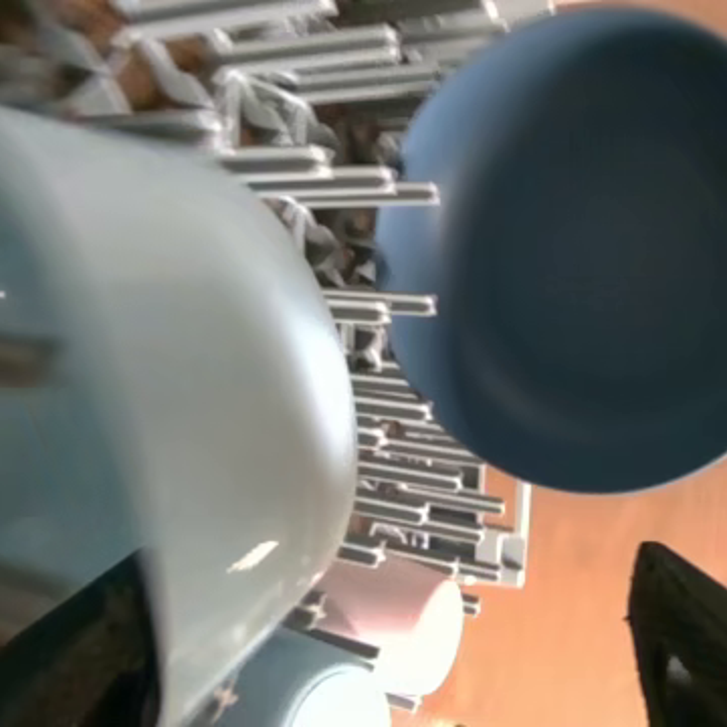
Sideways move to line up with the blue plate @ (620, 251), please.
Looks like 0.098m to the right.

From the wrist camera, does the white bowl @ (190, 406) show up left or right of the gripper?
Left, that's it.

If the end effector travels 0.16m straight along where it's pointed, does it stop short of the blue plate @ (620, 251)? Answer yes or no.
Yes

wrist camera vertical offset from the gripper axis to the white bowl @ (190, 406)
You need 0.023m up.

